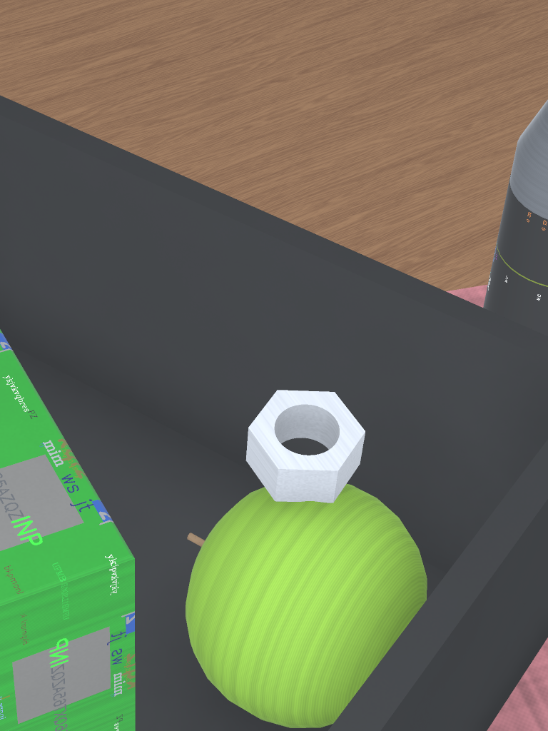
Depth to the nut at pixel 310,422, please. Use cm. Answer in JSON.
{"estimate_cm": 47.2}
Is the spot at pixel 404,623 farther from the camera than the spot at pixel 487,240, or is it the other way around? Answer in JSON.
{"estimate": "spot at pixel 487,240"}
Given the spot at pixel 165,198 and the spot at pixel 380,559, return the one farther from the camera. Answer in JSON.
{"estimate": "spot at pixel 165,198"}
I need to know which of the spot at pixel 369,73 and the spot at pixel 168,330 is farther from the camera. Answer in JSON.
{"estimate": "spot at pixel 369,73"}
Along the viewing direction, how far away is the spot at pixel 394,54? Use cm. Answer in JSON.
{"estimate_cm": 219.0}
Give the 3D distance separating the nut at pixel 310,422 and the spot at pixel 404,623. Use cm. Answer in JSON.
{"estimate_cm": 7.0}
